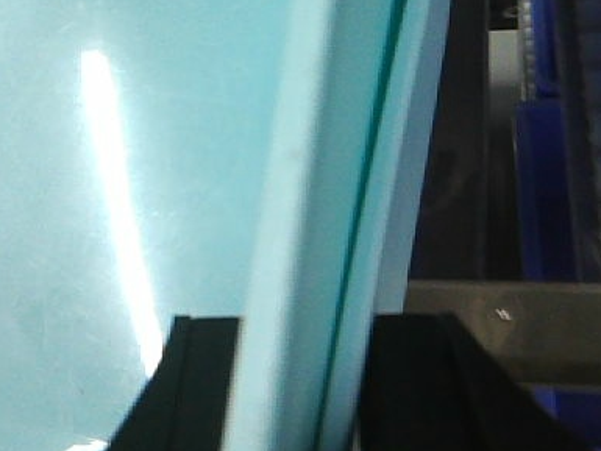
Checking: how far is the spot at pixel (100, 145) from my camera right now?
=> It's about 19.0 cm away.
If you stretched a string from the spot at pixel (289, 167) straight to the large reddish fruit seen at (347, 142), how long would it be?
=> There isn't a large reddish fruit in this view.
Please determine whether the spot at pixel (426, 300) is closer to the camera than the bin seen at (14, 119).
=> no
